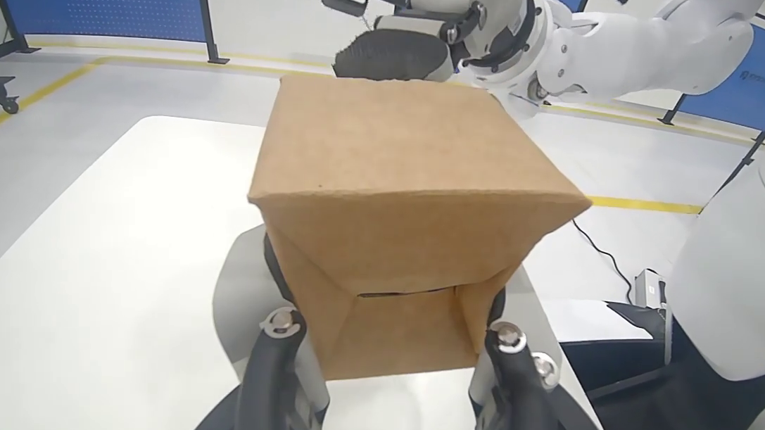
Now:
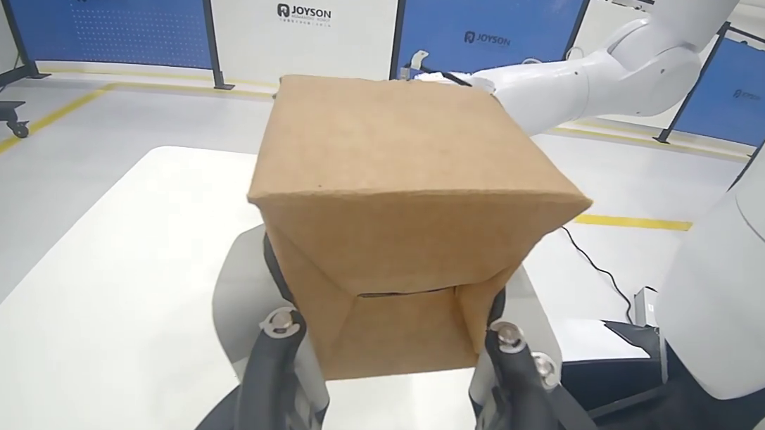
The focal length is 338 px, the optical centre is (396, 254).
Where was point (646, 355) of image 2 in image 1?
[649, 336]
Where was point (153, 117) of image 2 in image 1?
[145, 92]
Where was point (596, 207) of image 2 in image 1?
[598, 194]
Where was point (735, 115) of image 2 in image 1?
[741, 97]
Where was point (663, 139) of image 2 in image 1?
[667, 121]
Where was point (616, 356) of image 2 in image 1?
[618, 337]
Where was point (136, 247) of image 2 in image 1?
[128, 221]
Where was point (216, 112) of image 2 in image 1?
[210, 86]
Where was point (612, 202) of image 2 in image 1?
[615, 183]
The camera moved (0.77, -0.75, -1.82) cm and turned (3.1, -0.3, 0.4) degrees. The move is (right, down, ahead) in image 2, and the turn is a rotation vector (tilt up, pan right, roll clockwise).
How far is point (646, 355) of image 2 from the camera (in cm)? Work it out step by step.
Same point in image 1: (649, 336)
Lens distortion: too large to triangulate
Depth by eye: about 71.7 cm
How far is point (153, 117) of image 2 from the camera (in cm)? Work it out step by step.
Same point in image 1: (145, 92)
Lens distortion: too large to triangulate
Depth by eye: about 216.4 cm
